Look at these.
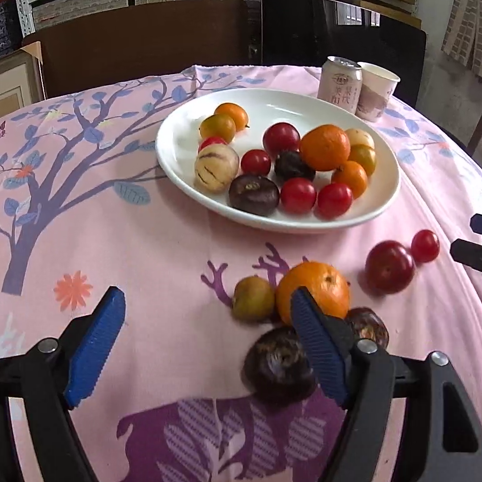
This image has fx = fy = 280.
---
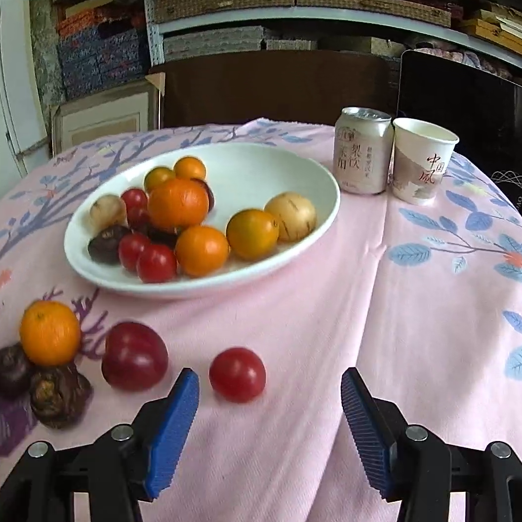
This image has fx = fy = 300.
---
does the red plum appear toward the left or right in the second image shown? Left.
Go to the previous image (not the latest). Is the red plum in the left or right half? Right.
